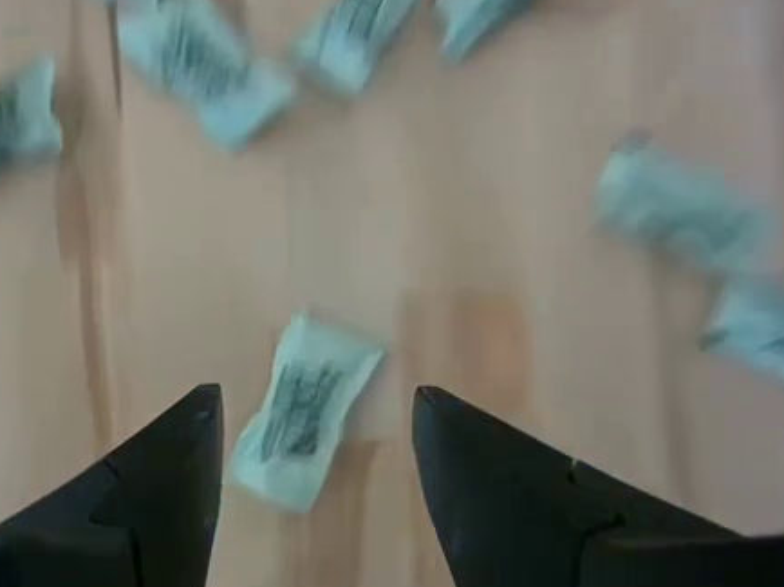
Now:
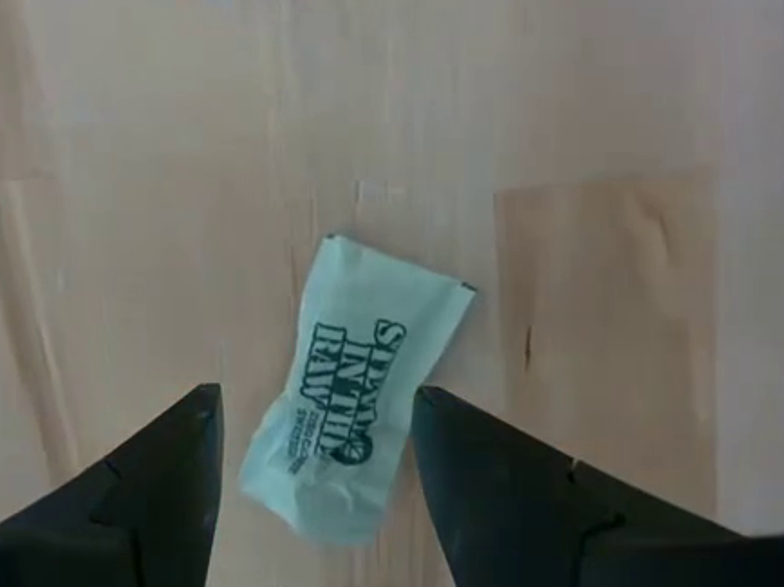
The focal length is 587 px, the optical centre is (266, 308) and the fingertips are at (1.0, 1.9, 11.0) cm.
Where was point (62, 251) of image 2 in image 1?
[128, 310]
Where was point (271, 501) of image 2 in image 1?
[249, 483]
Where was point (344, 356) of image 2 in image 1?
[301, 386]
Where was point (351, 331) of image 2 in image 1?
[306, 370]
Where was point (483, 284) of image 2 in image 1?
[389, 347]
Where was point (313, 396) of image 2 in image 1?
[280, 410]
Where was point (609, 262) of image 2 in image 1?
[467, 342]
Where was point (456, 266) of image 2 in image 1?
[373, 335]
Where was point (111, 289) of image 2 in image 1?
[156, 337]
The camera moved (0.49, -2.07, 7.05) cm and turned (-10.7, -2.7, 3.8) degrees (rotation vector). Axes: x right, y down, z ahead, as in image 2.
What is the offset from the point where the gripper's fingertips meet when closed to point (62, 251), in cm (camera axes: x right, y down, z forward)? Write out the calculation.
Same point in image 1: (128, 310)
Lens distortion: small
Without the rotation = (128, 310) rotated by (10.7, 2.7, -3.8) degrees = (152, 208)
Shift in x = 152 − 62 = 90 px
Pixels from centre = 152 − 266 = -114 px
Depth = (focal length × move right − pixels from centre × move ahead) ÷ shift = (587 × 0.49 − (-114) × 7.05) ÷ 90 = (287.63 − (-803.7)) ÷ 90 = 1091.33 ÷ 90 = 12.1 cm
Right of the camera = (x − centre x) × depth ÷ focal length = (62 − 266) × 12.1 ÷ 587 = -4.2 cm
Down from the camera = (y − centre y) × depth ÷ focal length = (251 − 308) × 12.1 ÷ 587 = -1.2 cm
Offset = (right, down, depth) − fingertips = (-4.2, -1.2, 12.1) − (1.0, 1.9, 11.0) = (-5.2, -3.1, 1.1) cm
Between the fingers? no
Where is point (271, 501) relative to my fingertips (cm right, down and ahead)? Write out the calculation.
Same point in image 1: (249, 483)
Lens distortion: small
Without the rotation = (249, 483) rotated by (10.7, 2.7, -3.8) degrees = (284, 369)
Shift in y = 369 − 501 = -132 px
Pixels from centre = 369 − 308 = 61 px
Depth = (focal length × move down − pixels from centre × move ahead) ÷ shift = (587 × (-2.07) − 61 × 7.05) ÷ (-132) = (-1215.09 − 430.05) ÷ (-132) = -1645.14 ÷ (-132) = 12.5 cm
Right of the camera = (x − centre x) × depth ÷ focal length = (271 − 266) × 12.5 ÷ 587 = 0.1 cm
Down from the camera = (y − centre y) × depth ÷ focal length = (501 − 308) × 12.5 ÷ 587 = 4.1 cm
Offset = (right, down, depth) − fingertips = (0.1, 4.1, 12.5) − (1.0, 1.9, 11.0) = (-0.9, 2.2, 1.5) cm
Between the fingers? no
